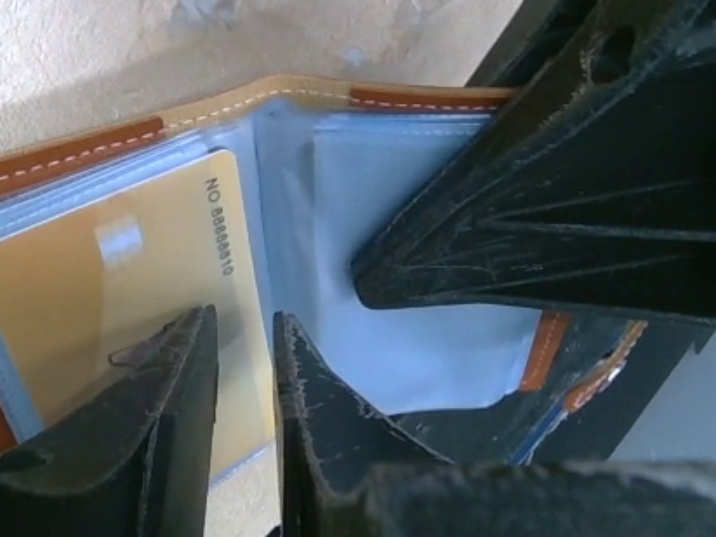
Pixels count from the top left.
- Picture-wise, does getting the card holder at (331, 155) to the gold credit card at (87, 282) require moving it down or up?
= down
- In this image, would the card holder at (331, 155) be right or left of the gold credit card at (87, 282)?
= right
